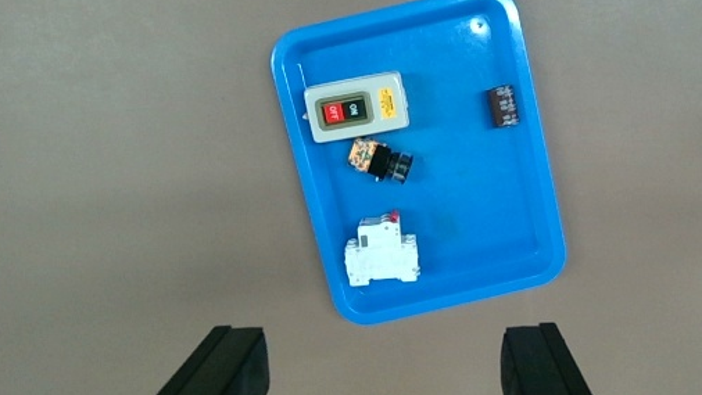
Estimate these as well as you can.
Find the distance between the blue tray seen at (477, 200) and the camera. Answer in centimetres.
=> I'd estimate 61.2 cm.
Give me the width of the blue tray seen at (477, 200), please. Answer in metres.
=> 0.260 m
